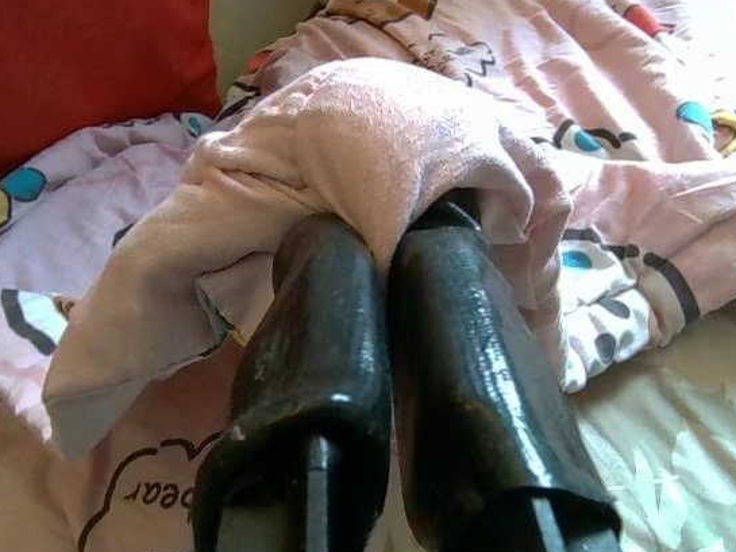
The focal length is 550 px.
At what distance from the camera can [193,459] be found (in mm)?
326

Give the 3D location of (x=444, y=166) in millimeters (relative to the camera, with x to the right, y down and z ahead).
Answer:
(12, -17, 83)

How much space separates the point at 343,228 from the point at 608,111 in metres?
0.548

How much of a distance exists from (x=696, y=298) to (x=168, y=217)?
1.259 feet

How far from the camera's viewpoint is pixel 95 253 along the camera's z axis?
434mm

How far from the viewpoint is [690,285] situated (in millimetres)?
378

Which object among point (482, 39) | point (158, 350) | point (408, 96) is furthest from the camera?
point (482, 39)

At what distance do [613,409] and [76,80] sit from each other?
1.782ft

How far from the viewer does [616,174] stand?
1.353 ft

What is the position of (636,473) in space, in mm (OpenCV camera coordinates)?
(172, 127, 343)

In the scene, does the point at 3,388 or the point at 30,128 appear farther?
the point at 30,128

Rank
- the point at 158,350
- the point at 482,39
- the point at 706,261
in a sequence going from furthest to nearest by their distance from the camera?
1. the point at 482,39
2. the point at 706,261
3. the point at 158,350

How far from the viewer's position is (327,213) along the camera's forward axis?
88 millimetres

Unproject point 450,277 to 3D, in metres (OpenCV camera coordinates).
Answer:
(0.010, 0.000, 0.068)

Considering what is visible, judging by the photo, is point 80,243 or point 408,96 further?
point 80,243

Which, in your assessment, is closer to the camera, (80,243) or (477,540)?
(477,540)

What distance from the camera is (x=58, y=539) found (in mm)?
294

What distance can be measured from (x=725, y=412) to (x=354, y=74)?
0.384m

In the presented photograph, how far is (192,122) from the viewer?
68.7cm

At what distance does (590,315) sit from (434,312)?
34.8cm

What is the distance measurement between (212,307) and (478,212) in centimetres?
5.9

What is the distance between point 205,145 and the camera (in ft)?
0.336

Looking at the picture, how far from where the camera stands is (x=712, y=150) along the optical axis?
478mm
